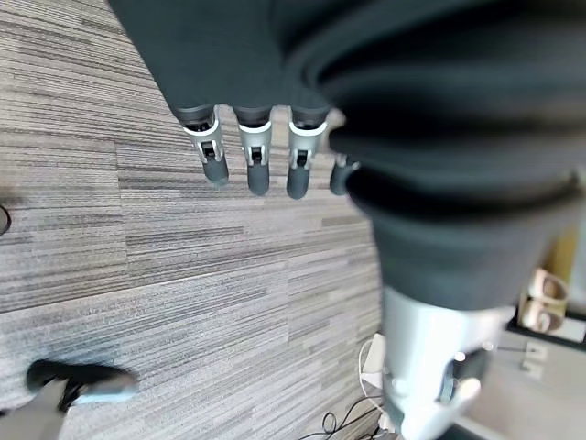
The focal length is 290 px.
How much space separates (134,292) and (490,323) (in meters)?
0.661

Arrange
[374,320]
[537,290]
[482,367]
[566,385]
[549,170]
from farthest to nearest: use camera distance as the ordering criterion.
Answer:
[566,385] → [374,320] → [537,290] → [482,367] → [549,170]

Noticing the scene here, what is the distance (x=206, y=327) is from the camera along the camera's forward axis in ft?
2.381

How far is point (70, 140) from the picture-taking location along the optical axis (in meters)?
0.493

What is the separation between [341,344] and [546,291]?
73.0 cm

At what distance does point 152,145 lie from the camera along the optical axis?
58.0 centimetres

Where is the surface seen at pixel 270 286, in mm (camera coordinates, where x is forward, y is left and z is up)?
(850, 86, -148)

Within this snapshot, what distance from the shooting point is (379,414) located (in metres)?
1.446

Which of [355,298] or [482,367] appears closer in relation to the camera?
[482,367]

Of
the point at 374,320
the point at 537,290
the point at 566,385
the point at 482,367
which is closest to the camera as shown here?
the point at 482,367

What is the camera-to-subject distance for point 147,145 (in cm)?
57.5

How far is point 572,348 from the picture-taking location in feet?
2.777

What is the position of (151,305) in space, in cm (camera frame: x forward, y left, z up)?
(62.7, 32.4, -15.1)

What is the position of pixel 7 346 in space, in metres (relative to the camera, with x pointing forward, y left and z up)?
(0.473, 0.492, -0.184)

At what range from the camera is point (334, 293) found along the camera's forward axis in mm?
1067

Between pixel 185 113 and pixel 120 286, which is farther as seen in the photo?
pixel 120 286

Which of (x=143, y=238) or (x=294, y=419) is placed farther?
(x=294, y=419)

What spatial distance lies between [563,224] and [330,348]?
1.116m

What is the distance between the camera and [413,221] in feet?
0.200

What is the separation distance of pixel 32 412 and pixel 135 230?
1.071 ft

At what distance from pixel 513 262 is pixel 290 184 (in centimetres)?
13.0

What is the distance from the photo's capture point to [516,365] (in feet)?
5.449

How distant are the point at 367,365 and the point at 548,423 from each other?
1253 millimetres
